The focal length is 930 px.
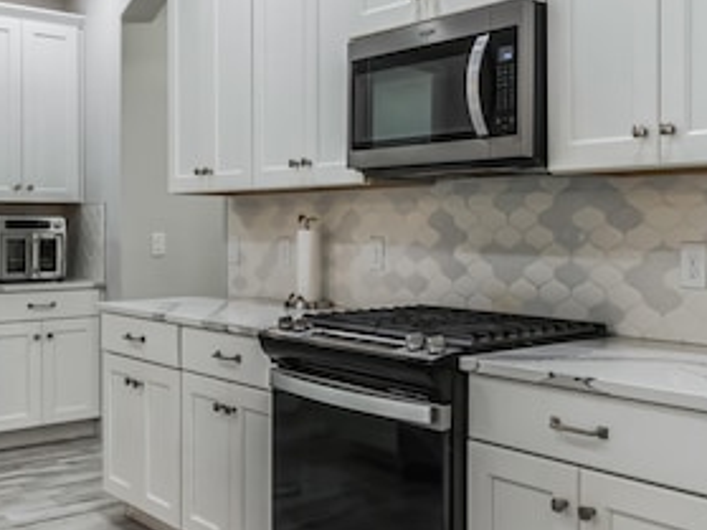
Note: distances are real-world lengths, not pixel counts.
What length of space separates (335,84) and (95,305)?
279 cm

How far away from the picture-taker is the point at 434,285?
3182 millimetres

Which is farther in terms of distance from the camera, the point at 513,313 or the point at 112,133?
the point at 112,133

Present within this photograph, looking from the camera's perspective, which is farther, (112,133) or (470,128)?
(112,133)

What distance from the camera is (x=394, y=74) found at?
2729 millimetres

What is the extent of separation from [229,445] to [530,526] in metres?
1.33

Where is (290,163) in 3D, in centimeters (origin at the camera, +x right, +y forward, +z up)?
(-22, 331, 36)

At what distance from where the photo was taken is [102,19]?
17.7 ft

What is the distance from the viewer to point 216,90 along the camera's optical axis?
144 inches

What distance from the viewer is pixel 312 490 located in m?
2.66

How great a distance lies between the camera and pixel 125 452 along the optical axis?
3.82 metres

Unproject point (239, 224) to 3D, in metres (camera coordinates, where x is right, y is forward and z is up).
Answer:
(-0.51, 4.20, 0.19)

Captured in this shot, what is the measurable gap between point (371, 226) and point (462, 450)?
1.36m

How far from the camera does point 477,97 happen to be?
7.96 ft

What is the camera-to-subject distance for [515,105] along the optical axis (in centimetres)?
237

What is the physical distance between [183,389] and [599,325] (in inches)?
61.6

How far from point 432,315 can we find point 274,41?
1.21m

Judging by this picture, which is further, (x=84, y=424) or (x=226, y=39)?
(x=84, y=424)

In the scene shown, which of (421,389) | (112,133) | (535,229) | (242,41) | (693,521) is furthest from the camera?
(112,133)

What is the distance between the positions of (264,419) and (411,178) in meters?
0.90

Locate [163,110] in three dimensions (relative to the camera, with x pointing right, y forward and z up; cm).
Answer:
(-111, 544, 91)

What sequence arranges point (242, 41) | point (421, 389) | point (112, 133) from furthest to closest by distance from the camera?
point (112, 133)
point (242, 41)
point (421, 389)

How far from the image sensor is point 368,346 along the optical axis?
2.41 m
